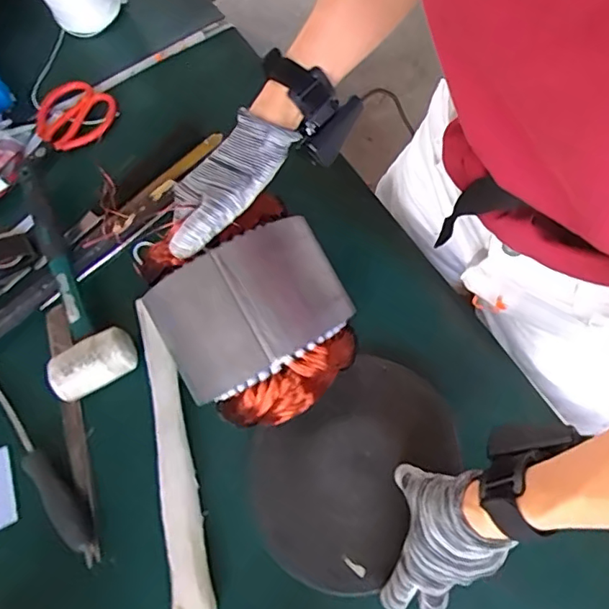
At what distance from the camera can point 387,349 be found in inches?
21.36

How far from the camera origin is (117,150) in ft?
2.185

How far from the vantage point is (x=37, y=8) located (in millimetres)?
764

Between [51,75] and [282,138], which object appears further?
[51,75]

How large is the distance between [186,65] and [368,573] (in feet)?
2.084

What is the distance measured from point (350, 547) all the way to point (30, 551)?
0.952ft

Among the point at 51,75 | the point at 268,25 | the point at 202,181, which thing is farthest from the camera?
the point at 268,25

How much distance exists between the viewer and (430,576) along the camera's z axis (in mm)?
435

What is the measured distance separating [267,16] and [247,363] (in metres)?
1.470

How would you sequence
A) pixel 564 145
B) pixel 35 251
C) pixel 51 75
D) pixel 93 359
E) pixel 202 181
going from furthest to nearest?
1. pixel 51 75
2. pixel 35 251
3. pixel 93 359
4. pixel 202 181
5. pixel 564 145

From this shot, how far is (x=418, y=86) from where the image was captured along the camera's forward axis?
4.380ft

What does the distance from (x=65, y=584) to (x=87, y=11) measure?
0.653 metres

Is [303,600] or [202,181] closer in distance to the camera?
[202,181]

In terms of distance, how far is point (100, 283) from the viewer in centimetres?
62.2

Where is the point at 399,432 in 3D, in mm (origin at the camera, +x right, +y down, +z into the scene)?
(93, 117, 510)

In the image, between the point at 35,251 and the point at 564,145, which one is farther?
the point at 35,251

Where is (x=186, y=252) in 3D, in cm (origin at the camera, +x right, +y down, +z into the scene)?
(-8.8, -4.4, 42.0)

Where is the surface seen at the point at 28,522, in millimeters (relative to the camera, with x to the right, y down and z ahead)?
(-244, 190, 561)

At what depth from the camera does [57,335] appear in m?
0.609

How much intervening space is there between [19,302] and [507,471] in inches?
20.27

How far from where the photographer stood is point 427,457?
19.76 inches

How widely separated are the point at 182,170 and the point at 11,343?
25.5 cm

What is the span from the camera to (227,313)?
0.416m
